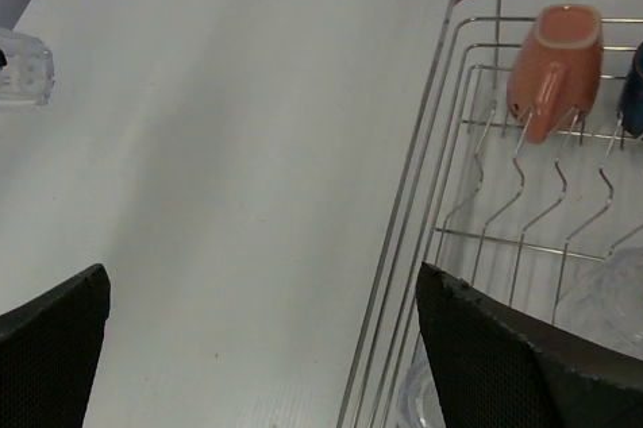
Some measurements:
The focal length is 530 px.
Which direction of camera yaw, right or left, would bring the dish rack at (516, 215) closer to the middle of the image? Right.
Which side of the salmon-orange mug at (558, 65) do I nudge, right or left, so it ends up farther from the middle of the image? Left.
